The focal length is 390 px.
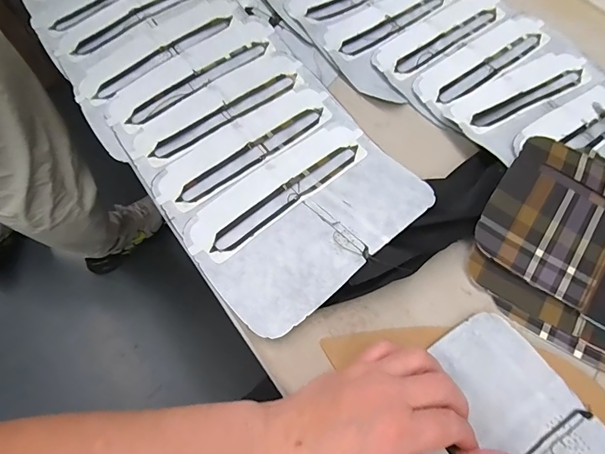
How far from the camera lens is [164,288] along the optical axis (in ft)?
3.897

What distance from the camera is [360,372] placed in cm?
25.9

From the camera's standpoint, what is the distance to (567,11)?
463 mm

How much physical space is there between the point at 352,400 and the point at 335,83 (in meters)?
0.305

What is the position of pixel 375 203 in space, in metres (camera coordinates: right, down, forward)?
(0.062, -0.020, 0.337)

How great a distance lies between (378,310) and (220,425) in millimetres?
144

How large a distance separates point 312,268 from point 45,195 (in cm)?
64.8

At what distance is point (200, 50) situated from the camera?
40.6cm

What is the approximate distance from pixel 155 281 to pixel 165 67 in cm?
90.0

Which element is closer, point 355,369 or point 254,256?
point 355,369

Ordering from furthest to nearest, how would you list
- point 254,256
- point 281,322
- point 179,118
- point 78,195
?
point 78,195 > point 179,118 > point 254,256 > point 281,322

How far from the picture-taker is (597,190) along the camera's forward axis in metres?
0.328

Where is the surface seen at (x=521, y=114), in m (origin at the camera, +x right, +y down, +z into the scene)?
(0.211, -0.109, 0.380)

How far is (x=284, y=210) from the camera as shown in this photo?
0.341 meters

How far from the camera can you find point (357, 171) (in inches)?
14.20

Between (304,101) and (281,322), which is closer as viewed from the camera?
(281,322)

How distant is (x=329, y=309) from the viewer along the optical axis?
1.014ft

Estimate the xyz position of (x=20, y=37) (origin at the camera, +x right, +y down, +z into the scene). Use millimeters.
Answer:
(-400, -269, 558)

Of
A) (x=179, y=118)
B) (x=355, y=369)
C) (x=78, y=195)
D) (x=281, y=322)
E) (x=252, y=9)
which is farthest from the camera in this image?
(x=78, y=195)

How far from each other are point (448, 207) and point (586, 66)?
10.17 inches

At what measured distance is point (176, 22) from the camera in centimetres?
42.1

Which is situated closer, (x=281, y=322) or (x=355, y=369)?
(x=355, y=369)

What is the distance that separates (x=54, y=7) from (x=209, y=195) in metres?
0.314
